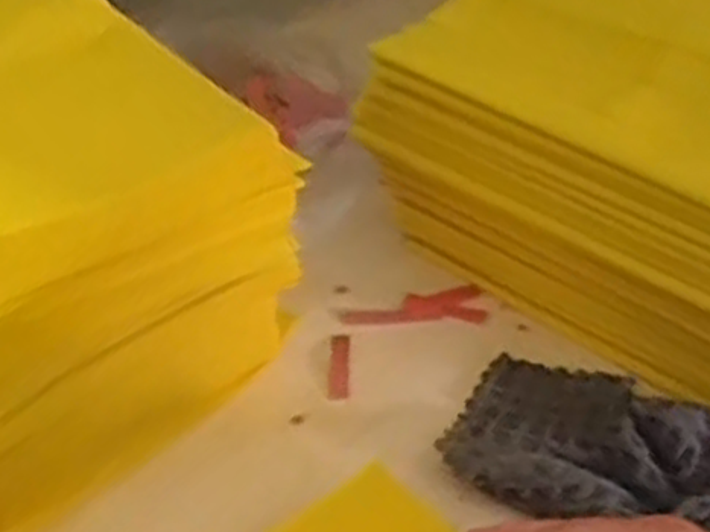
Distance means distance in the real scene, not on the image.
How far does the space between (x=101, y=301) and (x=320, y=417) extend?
0.442 ft

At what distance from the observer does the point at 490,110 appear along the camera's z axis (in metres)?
0.505

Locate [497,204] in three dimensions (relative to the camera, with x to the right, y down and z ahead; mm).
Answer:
(73, -31, 537)

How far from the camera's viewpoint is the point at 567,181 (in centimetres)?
49.4

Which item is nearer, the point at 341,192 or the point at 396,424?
the point at 396,424

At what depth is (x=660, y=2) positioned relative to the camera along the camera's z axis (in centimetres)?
52.2

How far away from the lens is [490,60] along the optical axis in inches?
20.64

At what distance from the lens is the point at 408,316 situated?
1.954 feet

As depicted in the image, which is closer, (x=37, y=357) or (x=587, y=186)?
(x=37, y=357)

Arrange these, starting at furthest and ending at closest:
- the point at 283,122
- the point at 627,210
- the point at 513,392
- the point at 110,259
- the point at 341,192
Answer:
the point at 283,122
the point at 341,192
the point at 513,392
the point at 627,210
the point at 110,259

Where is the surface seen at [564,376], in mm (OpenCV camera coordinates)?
(109, 57, 540)

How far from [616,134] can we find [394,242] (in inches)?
7.24

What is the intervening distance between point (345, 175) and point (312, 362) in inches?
5.05

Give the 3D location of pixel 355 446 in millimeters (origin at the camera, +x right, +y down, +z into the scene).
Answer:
(0, 87, 511)

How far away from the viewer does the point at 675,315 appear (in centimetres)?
49.9

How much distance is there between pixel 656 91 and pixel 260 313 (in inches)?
8.69

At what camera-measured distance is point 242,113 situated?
1.610ft

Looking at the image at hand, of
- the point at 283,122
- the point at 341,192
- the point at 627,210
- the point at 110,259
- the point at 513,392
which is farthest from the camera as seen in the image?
the point at 283,122

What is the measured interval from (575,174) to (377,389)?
149 mm

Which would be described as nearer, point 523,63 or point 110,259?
point 110,259

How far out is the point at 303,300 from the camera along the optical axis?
1.960ft

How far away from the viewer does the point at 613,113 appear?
1.594 feet

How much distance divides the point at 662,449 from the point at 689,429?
0.056 ft
